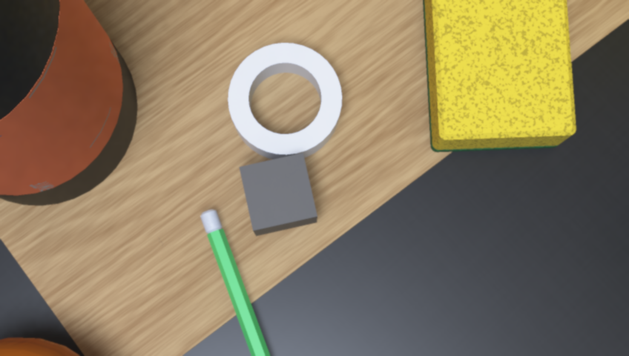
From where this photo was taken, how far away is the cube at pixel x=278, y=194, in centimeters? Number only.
45.8

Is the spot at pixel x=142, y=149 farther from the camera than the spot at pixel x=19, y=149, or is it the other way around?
spot at pixel x=142, y=149

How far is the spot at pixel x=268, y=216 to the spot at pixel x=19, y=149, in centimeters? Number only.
12.2

